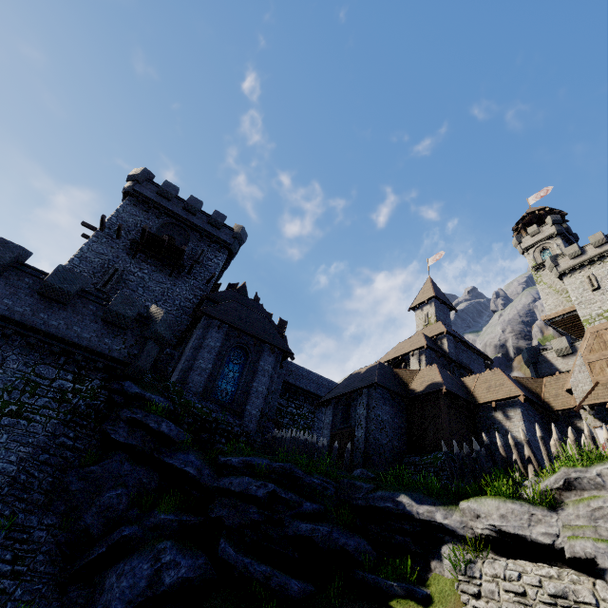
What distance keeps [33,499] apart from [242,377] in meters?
10.4

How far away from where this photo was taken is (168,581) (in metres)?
10.2

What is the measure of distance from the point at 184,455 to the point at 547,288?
50682 millimetres

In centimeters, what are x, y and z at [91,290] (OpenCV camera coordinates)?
(-1541, -100, 2206)

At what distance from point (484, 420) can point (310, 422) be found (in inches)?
765

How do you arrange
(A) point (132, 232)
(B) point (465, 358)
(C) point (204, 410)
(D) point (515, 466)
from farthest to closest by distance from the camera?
1. (B) point (465, 358)
2. (A) point (132, 232)
3. (C) point (204, 410)
4. (D) point (515, 466)

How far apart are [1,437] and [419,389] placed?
22.3 m

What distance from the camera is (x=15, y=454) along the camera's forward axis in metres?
12.6

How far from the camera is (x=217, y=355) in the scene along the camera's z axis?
747 inches

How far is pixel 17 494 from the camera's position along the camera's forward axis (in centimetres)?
1199

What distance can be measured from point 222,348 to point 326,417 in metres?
10.2

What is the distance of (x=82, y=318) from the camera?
51.4ft

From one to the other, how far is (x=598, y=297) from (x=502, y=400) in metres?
27.8

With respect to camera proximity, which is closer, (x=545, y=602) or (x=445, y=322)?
(x=545, y=602)

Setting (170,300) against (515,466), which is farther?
(170,300)

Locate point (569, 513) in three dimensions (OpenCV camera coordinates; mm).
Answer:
(7458, 5884, 8539)

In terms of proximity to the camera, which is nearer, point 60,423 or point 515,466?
point 515,466

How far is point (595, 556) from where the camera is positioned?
738 cm

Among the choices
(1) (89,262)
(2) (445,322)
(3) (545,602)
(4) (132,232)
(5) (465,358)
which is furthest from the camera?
(2) (445,322)

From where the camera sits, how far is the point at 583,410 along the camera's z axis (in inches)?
616

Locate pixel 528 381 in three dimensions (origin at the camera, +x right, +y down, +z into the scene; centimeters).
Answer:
(1627, 561, 2202)

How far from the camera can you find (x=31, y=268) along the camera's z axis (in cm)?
1550

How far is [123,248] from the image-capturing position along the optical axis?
24719mm
